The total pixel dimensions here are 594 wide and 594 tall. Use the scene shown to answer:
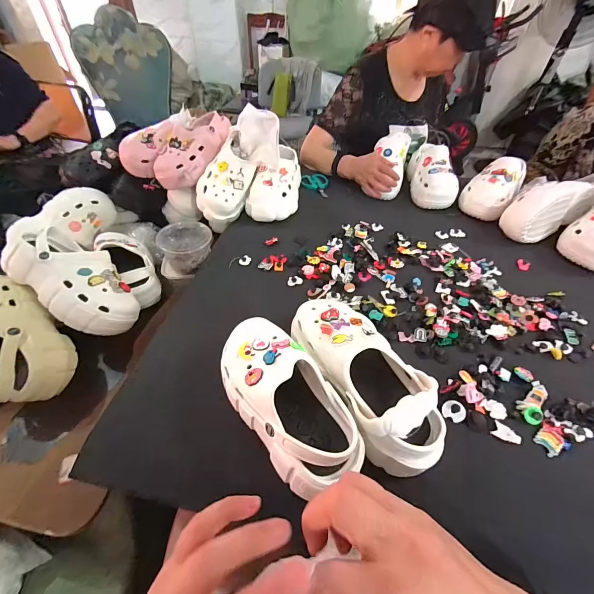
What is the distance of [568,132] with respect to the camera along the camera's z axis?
3.676 feet

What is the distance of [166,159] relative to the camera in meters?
0.754

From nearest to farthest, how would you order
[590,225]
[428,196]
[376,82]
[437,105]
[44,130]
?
1. [590,225]
2. [428,196]
3. [376,82]
4. [437,105]
5. [44,130]

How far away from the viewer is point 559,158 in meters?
1.202

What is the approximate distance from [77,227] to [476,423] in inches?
36.45

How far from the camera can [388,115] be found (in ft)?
3.189

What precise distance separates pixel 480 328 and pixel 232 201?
58.6 centimetres

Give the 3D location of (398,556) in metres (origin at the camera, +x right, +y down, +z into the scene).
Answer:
(0.052, 0.132, 0.155)

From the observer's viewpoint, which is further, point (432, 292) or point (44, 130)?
point (44, 130)

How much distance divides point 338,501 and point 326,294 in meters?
0.433

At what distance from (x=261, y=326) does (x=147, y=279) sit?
1.169ft

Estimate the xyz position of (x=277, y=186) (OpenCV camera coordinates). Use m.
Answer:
(-0.048, -0.266, 0.737)

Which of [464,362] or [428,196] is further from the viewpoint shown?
[428,196]

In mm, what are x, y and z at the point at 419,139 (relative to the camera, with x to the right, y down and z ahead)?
(409, -524, 1014)

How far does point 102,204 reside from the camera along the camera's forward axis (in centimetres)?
80.1

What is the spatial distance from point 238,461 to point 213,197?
56.6 centimetres

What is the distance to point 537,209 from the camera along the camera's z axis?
648mm

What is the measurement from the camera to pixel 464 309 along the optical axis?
22.03 inches

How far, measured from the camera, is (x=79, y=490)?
468 mm

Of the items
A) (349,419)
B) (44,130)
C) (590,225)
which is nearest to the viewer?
(349,419)

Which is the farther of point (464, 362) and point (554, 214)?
point (554, 214)

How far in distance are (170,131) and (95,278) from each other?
43.9 cm

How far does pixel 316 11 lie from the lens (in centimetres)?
216.3
